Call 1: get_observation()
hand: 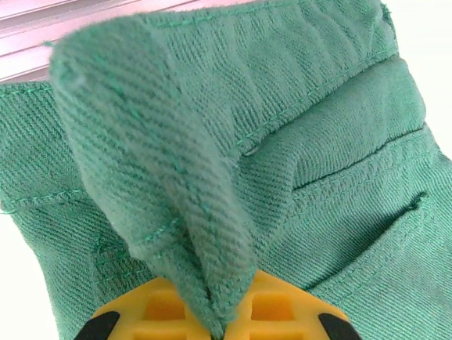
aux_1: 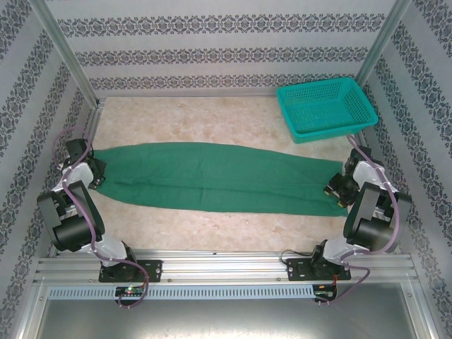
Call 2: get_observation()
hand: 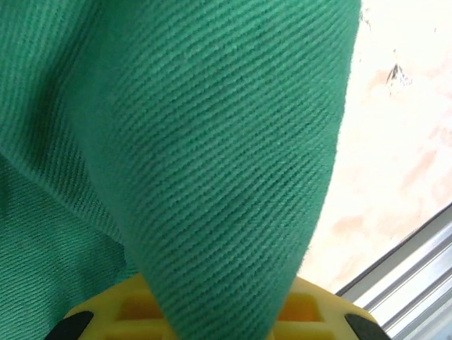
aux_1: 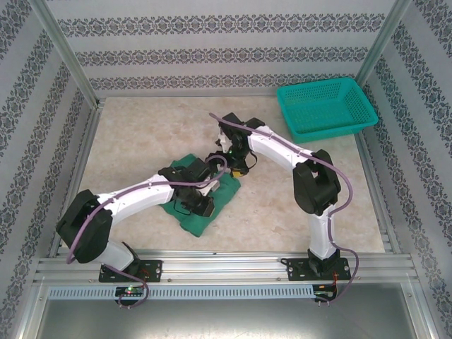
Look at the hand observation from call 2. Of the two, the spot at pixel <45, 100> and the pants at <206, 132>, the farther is the spot at pixel <45, 100>.
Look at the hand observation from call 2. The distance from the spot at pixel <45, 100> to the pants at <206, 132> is 0.051m.
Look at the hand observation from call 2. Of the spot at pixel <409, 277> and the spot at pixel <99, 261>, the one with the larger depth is the spot at pixel <409, 277>.
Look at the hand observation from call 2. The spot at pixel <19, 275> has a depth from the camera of 0.109m.
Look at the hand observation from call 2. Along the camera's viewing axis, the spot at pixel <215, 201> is 0.057m out.
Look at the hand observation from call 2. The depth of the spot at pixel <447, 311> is 0.252m.
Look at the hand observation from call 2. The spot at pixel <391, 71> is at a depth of 0.167m.
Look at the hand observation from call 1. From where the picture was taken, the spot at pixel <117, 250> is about 0.100m away.
